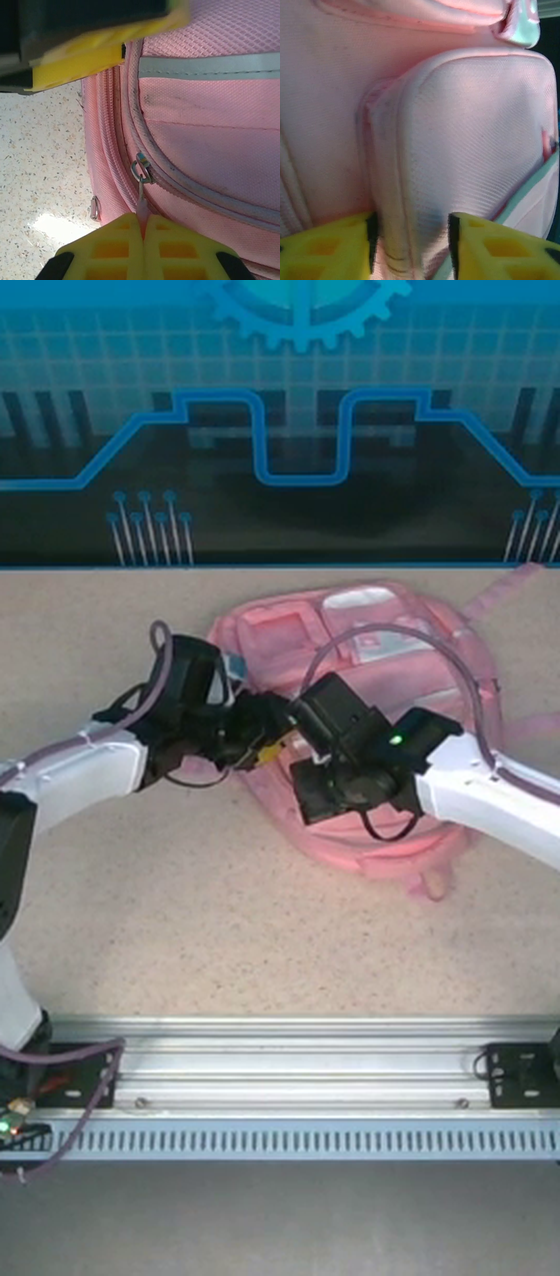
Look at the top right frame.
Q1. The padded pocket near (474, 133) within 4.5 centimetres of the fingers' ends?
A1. no

